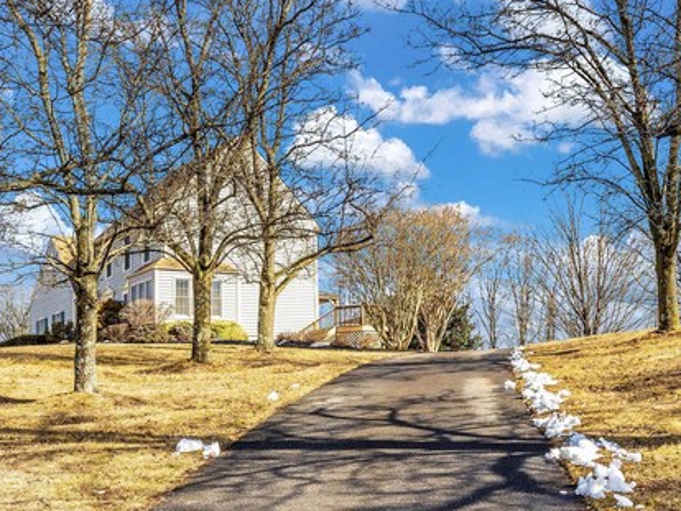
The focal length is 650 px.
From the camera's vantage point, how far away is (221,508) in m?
6.16

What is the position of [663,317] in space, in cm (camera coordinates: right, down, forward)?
(777, 150, 1498)

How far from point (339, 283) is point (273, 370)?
1797cm

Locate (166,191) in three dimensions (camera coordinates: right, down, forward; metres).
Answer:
(-3.29, -1.22, 12.94)

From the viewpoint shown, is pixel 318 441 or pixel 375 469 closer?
pixel 375 469

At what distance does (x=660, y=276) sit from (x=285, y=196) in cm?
991

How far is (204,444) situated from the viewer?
27.8ft

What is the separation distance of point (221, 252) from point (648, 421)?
11.4 meters

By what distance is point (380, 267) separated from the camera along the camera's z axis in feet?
102

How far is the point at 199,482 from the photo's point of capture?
23.0 feet

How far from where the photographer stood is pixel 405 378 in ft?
41.8

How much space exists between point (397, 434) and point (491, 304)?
30937 mm

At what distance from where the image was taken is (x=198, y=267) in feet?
54.1

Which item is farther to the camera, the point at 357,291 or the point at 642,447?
the point at 357,291

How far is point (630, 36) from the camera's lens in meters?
13.9

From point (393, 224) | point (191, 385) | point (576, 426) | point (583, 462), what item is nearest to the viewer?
point (583, 462)

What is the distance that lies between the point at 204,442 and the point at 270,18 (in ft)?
43.0

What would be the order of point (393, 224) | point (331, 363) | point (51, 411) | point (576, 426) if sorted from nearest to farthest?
point (576, 426)
point (51, 411)
point (331, 363)
point (393, 224)

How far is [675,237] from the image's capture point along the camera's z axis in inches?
574

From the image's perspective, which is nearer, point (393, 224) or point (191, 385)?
point (191, 385)

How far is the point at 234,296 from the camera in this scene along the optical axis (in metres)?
32.7

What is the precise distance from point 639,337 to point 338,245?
7.84m

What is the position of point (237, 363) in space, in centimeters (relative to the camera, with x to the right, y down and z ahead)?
(-255, 274, 1666)
